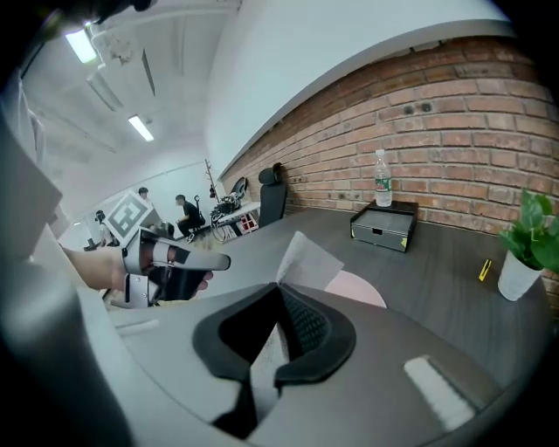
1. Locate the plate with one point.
(362, 289)
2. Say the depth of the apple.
No apple in view.
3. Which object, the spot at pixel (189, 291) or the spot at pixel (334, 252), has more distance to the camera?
The spot at pixel (334, 252).
